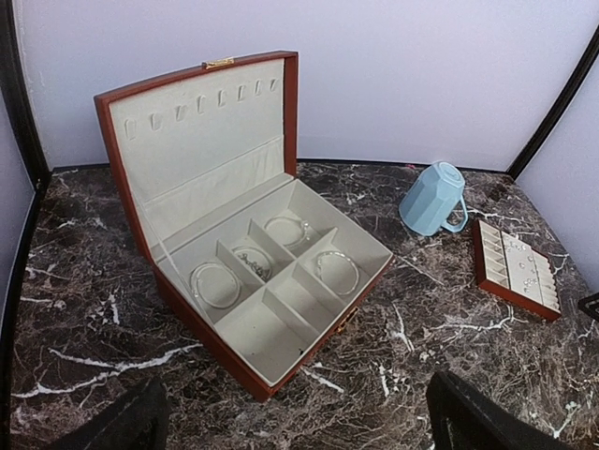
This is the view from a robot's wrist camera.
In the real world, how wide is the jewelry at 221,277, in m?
0.061 m
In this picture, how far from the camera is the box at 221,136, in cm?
32.9 cm
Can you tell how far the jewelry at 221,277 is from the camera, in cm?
37.4 cm
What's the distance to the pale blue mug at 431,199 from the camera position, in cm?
47.0 cm
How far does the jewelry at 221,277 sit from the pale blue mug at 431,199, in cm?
33.4 cm
